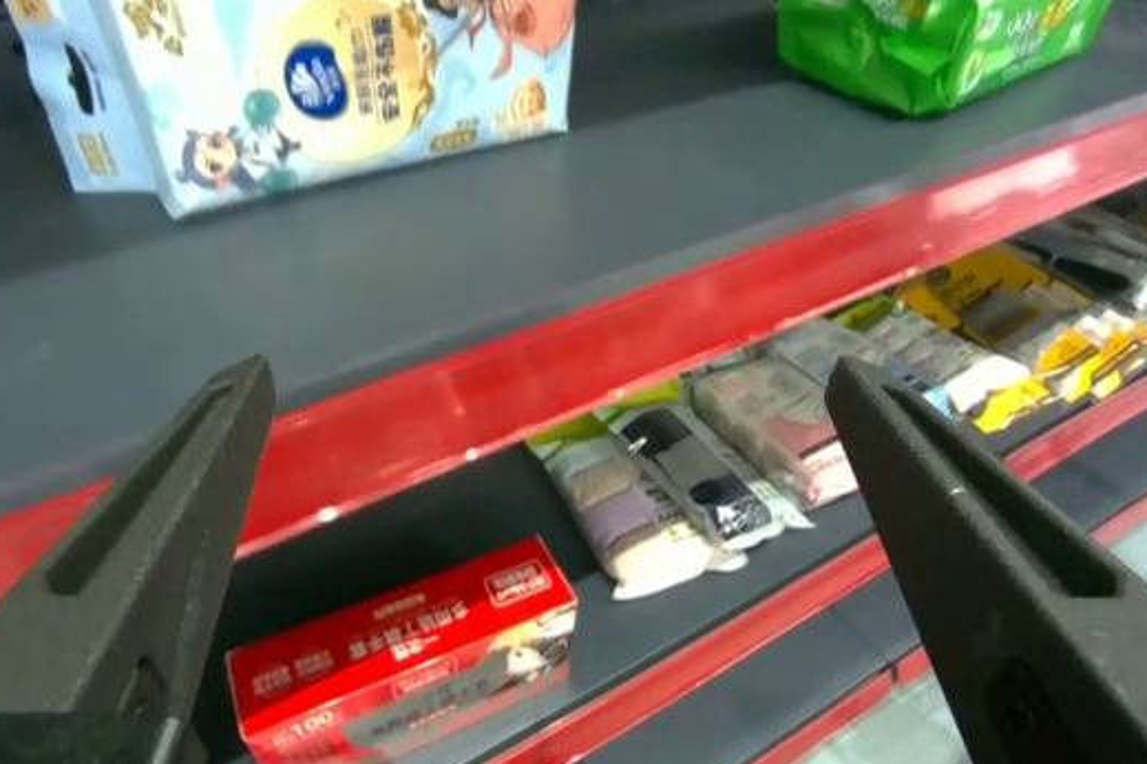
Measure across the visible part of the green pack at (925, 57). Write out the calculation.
Real size ≈ 18.4 cm
Edge pixels: (783, 57), (1064, 57)
Size in pixels = 1064 - 783 = 281 px
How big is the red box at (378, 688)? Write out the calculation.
Real size ≈ 24.1 cm
Edge pixels: (243, 739), (572, 615)
Size in pixels = √((572 - 243)² + (739 - 615)²) = 352 px
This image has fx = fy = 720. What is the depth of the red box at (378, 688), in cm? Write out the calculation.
Depth = focal length · real size / size in pixels = 720 · 24.1 / 352 = 49.3 cm
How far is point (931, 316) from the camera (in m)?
0.921
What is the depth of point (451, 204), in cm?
34.0
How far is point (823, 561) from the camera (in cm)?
70.3
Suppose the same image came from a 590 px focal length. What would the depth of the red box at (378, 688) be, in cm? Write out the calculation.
Depth = focal length · real size / size in pixels = 590 · 24.1 / 352 = 40.4 cm
